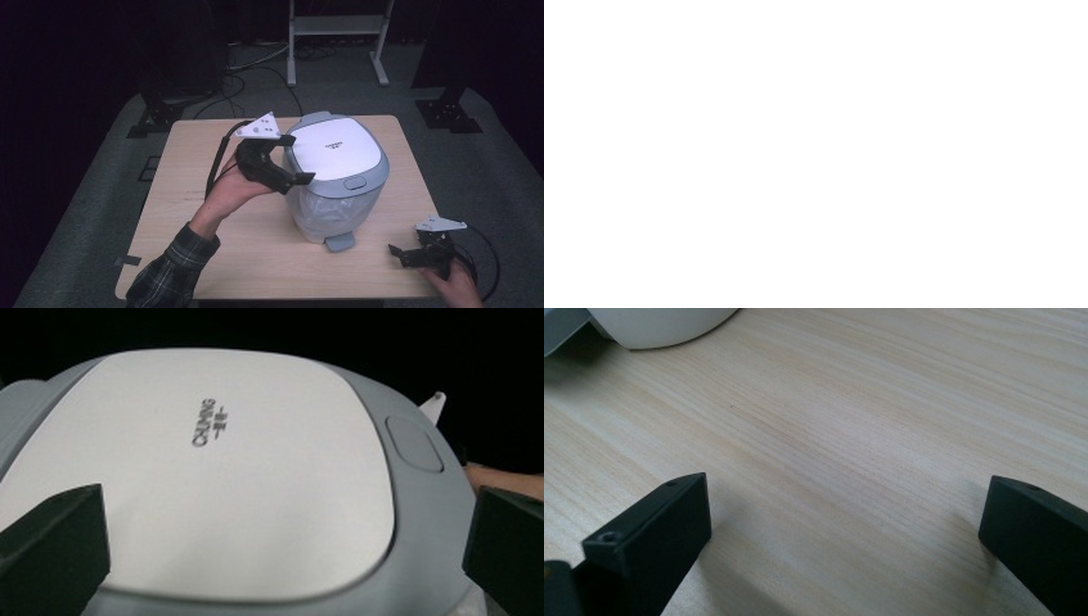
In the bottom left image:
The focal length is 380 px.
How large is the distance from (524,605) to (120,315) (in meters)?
1.564

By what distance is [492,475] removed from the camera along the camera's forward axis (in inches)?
16.02

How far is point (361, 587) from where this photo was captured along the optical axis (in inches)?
4.54

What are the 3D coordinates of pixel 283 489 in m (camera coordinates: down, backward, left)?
(0.011, -0.143, -0.004)

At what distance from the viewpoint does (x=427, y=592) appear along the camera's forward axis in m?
0.120

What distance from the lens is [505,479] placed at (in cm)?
40.3

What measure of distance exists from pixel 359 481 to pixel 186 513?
6.8 centimetres

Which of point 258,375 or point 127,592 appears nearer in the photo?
point 127,592

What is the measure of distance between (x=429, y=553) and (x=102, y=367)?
0.184m

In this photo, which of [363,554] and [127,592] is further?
[363,554]

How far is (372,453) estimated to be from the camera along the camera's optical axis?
0.540ft

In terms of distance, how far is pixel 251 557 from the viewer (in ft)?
0.395

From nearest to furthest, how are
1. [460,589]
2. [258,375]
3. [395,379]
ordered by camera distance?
1. [460,589]
2. [258,375]
3. [395,379]

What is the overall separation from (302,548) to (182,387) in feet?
0.361

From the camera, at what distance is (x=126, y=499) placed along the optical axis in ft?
0.412

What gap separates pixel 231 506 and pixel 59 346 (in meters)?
1.668

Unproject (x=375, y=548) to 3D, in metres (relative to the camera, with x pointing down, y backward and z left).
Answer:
(0.029, -0.126, -0.035)

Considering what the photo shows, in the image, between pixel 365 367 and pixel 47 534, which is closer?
pixel 47 534

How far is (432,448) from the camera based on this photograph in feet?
0.571

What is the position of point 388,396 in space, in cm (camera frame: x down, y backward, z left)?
(-3.5, -20.7, -6.3)

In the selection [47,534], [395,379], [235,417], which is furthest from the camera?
[395,379]

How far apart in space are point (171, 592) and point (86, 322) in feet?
5.286

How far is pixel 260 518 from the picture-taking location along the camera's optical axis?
13.2cm
